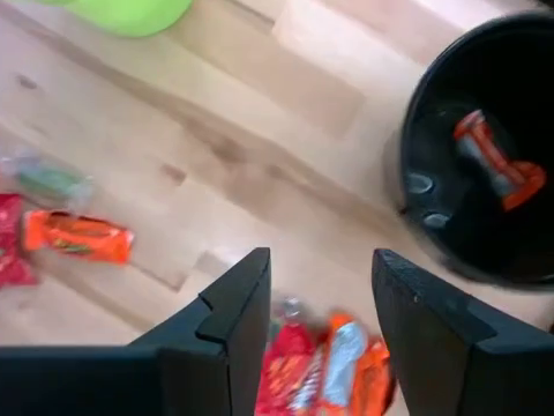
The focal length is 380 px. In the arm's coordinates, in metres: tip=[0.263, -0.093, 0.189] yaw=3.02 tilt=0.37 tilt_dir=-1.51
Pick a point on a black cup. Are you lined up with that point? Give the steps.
Black cup: pixel (539, 150)
Spot straight below the gripper: (325, 228)
Offset right in the picture ≈ 0.163 m
Offset up in the picture ≈ 0.061 m
Picture right, in the arm's axes = (cos(yaw), sin(yaw)) = (cos(3.02), sin(3.02)) = (-0.993, 0.121)
Picture up, in the arm's axes = (-sin(yaw), cos(yaw)) = (-0.121, -0.993)
Move = offset right × picture right + offset up × picture up = 0.163 × (-0.993, 0.121) + 0.061 × (-0.121, -0.993) = (-0.169, -0.041) m
New position = tip + move = (0.263, -0.093) + (-0.169, -0.041) = (0.094, -0.134) m
Length of the move = √((-0.169)² + (-0.041)²) = 0.174 m
Lined up (within 0.02 m)? 0.174 ≥ 0.02, so no
